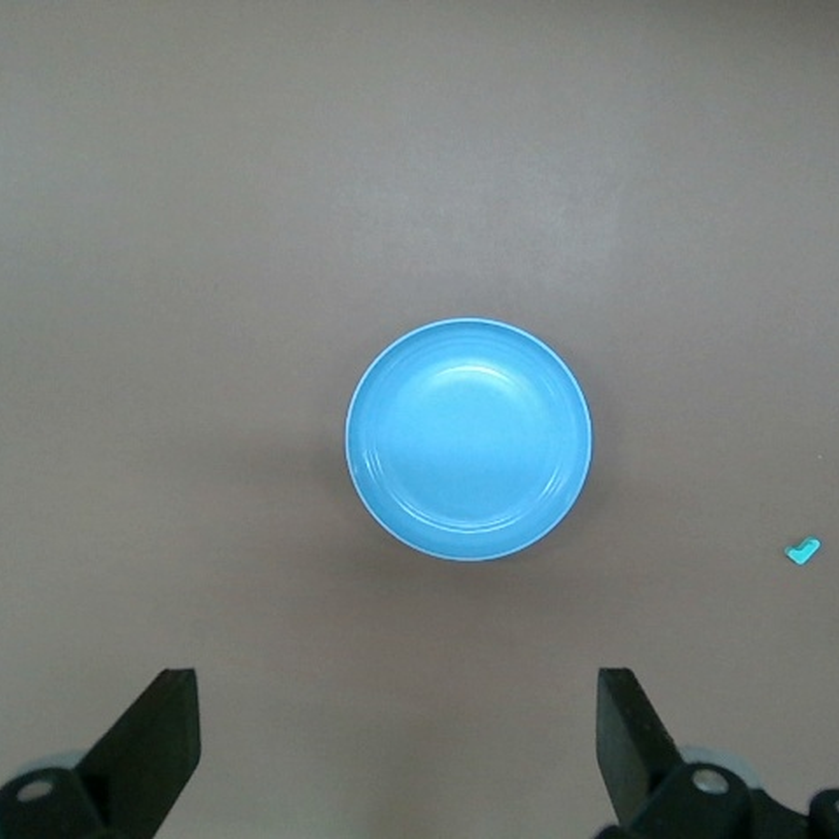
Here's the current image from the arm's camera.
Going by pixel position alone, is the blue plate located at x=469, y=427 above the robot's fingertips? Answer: Yes.
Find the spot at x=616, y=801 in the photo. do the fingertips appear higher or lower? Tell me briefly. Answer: The fingertips are higher in the photo.
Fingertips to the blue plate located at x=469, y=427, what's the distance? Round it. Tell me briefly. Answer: 40 cm away.
